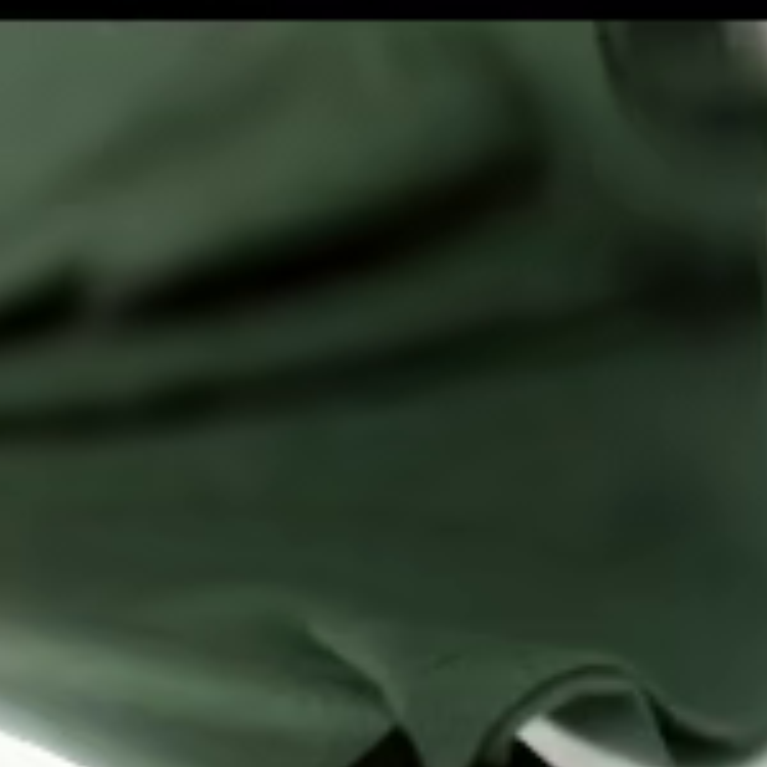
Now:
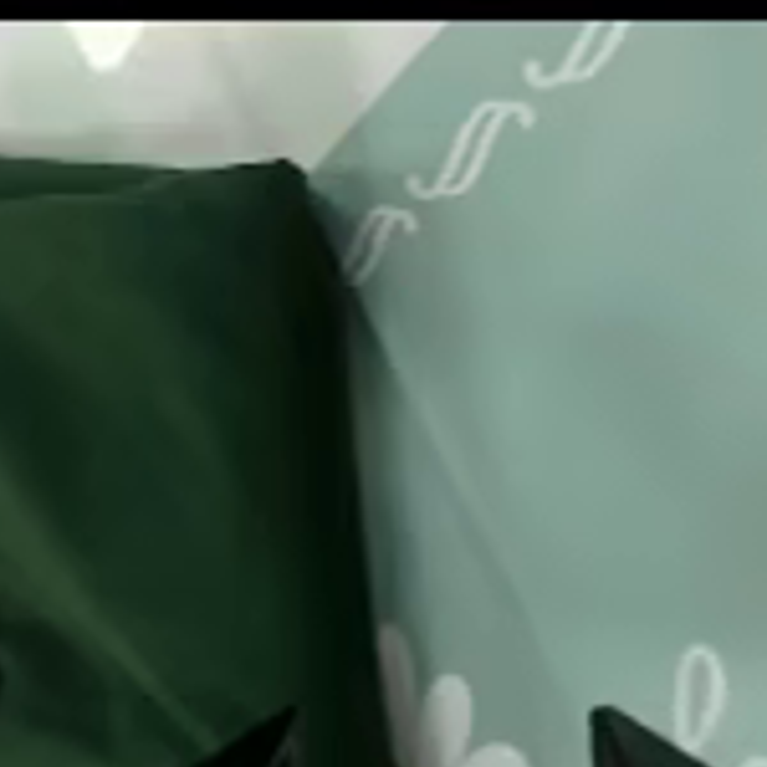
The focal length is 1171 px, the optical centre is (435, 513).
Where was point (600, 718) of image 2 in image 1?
on the gripper
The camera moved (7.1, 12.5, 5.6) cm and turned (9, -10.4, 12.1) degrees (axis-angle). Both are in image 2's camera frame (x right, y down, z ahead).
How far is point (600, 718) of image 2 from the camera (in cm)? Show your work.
Same point in image 1: it moves with the camera, so can't triangulate
Estimated depth ≈ 19.1 cm
